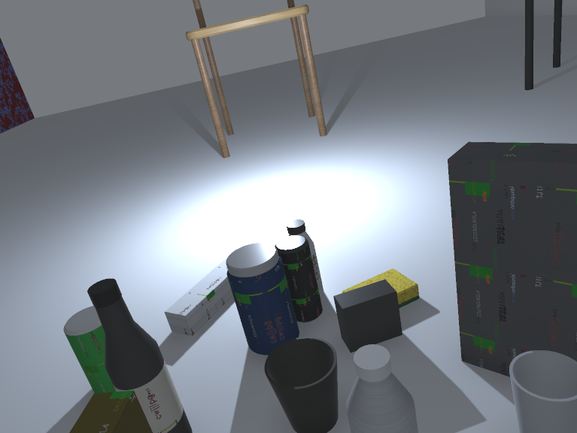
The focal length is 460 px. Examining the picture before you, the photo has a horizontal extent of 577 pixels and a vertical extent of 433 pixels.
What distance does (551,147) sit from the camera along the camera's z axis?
45.7 centimetres

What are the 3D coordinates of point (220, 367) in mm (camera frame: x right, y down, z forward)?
(-100, 223, 682)

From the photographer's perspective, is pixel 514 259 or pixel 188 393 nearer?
pixel 514 259

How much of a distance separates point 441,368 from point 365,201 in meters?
0.575

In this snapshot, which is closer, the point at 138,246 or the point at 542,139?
the point at 138,246

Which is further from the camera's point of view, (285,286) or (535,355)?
(285,286)

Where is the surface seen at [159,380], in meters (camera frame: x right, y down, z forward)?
(-0.145, 0.185, 0.520)

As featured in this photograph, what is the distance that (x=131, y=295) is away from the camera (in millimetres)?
937

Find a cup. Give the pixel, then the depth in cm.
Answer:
(303, 369), 57.7 cm

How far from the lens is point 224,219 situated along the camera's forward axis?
120.5 centimetres

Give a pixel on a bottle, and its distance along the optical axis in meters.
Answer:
(380, 401), 0.378 meters

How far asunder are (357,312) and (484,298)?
16.7 centimetres

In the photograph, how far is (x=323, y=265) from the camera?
2.911 ft

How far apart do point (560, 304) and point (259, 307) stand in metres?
0.362

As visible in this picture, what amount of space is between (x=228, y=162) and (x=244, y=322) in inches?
43.16

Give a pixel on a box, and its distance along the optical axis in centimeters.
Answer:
(368, 315), 63.7 centimeters

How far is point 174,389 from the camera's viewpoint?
0.551 metres

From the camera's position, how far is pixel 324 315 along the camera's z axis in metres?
0.745

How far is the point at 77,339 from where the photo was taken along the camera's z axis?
0.625 meters

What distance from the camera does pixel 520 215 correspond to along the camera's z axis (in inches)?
18.25
